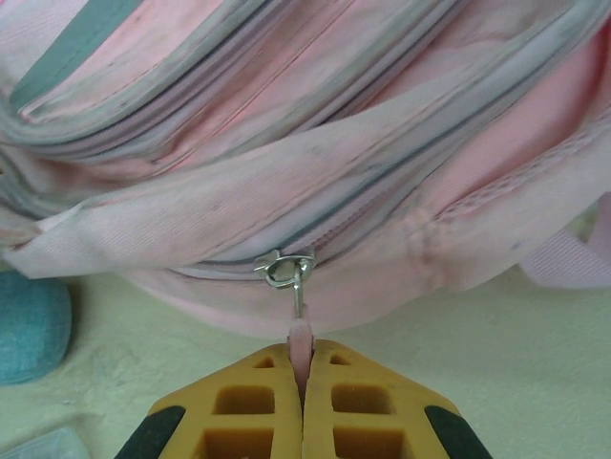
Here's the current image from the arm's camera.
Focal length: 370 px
Q1. Let me know the depth of pixel column 502, row 324. (in metres) Return JSON.
A1. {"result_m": 0.18}

Q2. How much distance separates the camera from pixel column 115, row 375? (in metres) Return JSON.
A2. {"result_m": 0.20}

Q3. Measure pixel column 543, row 380 to pixel column 332, row 358, straight line. (in metres) Return JSON.
A3. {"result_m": 0.13}

Q4. Next, the distance between pixel column 502, row 324 and pixel column 104, row 393. (in metres) Return JSON.
A4. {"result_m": 0.21}

Q5. Can you tell how far pixel column 104, row 393 is from the camera? (in metres) Return JSON.
A5. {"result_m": 0.20}

Q6. Give me the range from the camera to pixel column 91, row 443. (in metres) Return JSON.
A6. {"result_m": 0.19}

Q7. Of pixel column 171, row 427 and pixel column 332, row 358, which one is farther from the camera? Return JSON.
A7. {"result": "pixel column 332, row 358"}

Q8. Camera distance of pixel column 543, row 380? (in metres) Return JSON.
A8. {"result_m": 0.17}

